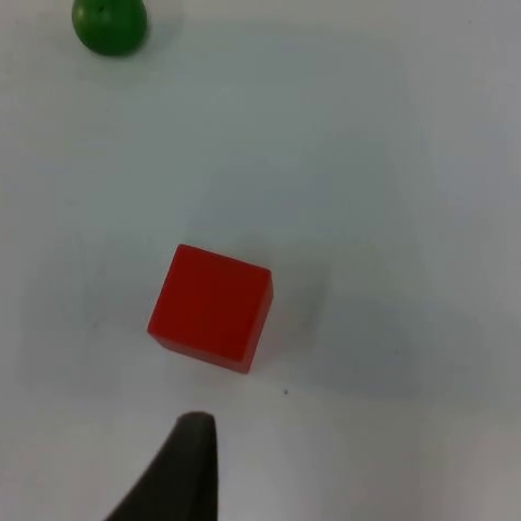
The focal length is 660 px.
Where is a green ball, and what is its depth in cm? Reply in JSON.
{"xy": [109, 26], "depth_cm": 40.2}
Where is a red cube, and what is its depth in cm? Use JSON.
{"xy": [213, 305], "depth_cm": 32.4}
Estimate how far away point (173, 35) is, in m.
0.430
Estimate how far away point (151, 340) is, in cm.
37.1
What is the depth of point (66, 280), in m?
0.384
